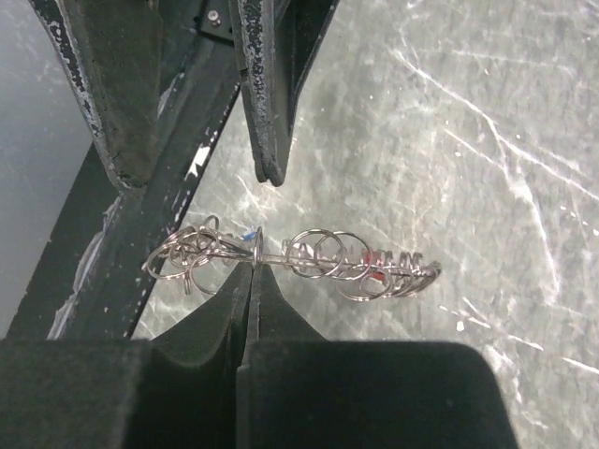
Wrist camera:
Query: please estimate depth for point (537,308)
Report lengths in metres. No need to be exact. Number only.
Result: 0.33
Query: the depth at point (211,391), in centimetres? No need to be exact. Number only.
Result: 5
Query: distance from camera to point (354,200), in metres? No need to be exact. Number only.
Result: 0.36
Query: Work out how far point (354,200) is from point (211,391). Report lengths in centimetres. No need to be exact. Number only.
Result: 32
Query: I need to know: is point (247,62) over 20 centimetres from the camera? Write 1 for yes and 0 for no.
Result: 0
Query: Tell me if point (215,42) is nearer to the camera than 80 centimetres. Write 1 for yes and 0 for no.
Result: 1
